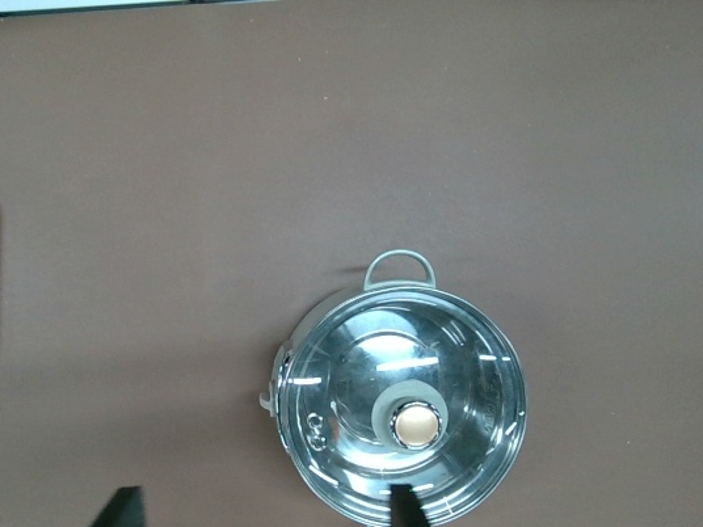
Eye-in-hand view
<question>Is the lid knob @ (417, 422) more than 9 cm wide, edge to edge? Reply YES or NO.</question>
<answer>NO.</answer>
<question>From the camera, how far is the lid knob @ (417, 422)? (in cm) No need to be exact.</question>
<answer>It's about 44 cm away.</answer>
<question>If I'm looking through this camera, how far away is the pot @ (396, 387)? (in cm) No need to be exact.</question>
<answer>46 cm, roughly.</answer>
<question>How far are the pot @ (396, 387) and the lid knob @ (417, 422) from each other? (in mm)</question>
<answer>~40 mm</answer>
